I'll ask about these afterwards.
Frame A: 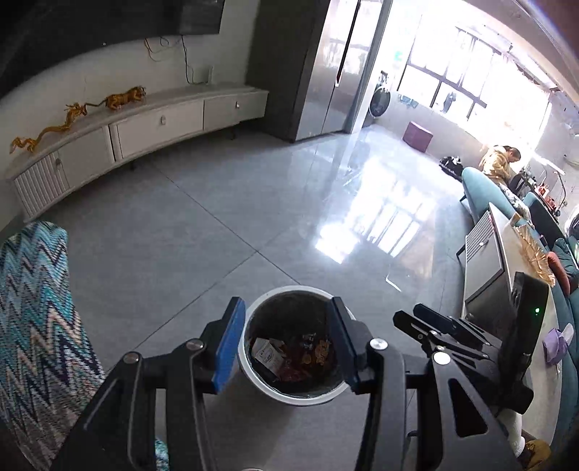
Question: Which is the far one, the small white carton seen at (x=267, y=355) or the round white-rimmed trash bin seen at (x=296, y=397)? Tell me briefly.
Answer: Looks like the small white carton.

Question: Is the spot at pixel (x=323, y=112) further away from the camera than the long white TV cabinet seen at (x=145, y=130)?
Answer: Yes.

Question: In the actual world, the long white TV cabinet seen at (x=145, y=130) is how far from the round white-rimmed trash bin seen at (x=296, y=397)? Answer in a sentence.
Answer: They're about 52.3 inches apart.

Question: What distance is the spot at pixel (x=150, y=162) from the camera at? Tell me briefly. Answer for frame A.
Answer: 45.3 inches.

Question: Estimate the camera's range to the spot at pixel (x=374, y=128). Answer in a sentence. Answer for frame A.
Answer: I'd estimate 108.8 inches.

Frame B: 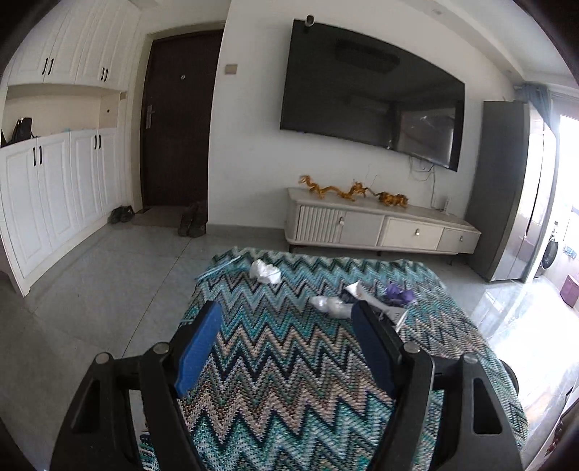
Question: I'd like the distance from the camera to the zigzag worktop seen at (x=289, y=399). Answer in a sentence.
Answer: It's roughly 9.1 inches from the lens.

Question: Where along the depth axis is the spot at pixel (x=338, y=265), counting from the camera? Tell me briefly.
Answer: Somewhere near 21.1 inches.

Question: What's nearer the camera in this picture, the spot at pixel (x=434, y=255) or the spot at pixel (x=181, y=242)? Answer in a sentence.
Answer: It's the spot at pixel (x=181, y=242).

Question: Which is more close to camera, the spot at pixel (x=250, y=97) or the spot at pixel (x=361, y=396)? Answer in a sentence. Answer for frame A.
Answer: The spot at pixel (x=361, y=396) is closer to the camera.

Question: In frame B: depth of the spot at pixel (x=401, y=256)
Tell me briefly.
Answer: Approximately 65.5 inches.

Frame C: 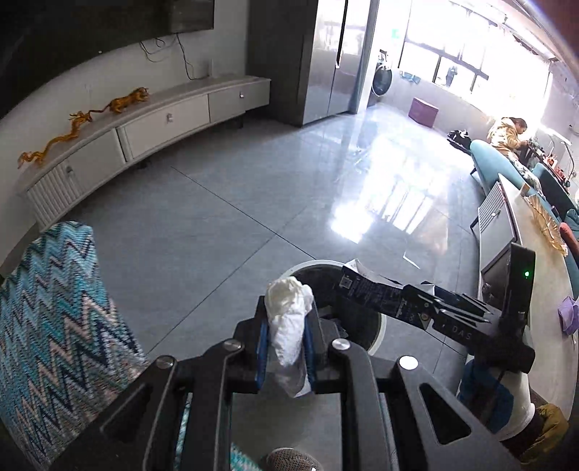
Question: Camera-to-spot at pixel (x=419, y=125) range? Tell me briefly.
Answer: Somewhere near 93.7 inches.

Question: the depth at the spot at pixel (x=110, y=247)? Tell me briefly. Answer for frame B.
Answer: Maybe 52.4 inches.

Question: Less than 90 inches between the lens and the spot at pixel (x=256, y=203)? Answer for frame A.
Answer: Yes.

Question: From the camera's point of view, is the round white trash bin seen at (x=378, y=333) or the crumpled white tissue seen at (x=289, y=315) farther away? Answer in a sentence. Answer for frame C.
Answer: It would be the round white trash bin.

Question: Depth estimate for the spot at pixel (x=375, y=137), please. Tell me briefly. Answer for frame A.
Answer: 93.7 inches, roughly.

